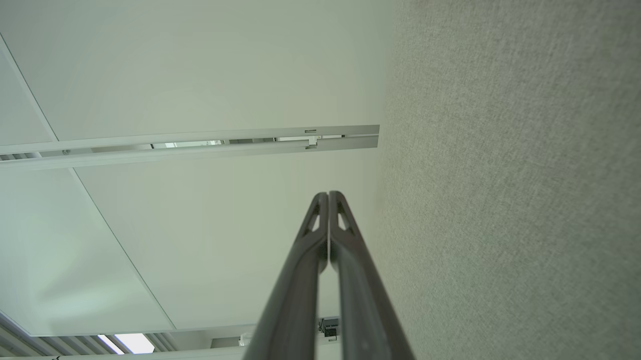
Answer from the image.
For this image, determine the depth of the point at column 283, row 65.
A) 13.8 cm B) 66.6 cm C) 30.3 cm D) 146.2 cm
B)
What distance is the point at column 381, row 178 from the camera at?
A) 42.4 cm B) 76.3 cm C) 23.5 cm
A)
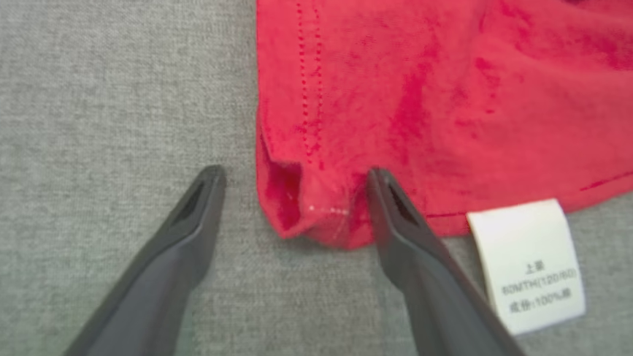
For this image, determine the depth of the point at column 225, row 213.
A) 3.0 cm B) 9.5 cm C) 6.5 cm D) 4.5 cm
B)
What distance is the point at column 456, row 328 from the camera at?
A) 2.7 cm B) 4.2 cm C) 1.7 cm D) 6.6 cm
D)
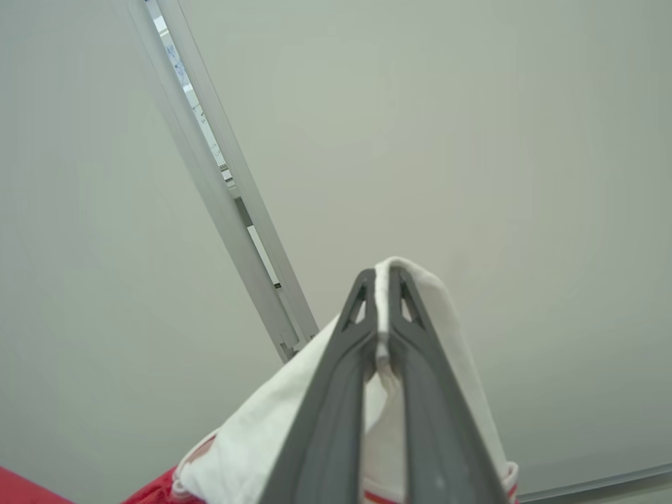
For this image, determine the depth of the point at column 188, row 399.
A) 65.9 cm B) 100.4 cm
A)
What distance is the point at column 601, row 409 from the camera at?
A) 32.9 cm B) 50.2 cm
B)
